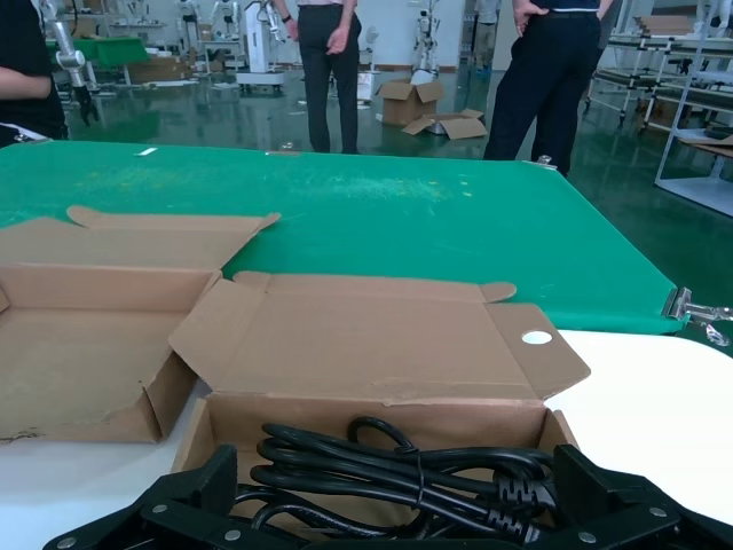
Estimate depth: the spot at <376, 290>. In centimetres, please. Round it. 48
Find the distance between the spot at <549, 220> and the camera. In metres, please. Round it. 0.67
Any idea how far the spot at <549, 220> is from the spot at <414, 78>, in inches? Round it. 145
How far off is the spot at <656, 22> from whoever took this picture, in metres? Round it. 3.74
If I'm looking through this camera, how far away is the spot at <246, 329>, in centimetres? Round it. 39
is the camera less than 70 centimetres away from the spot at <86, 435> Yes.
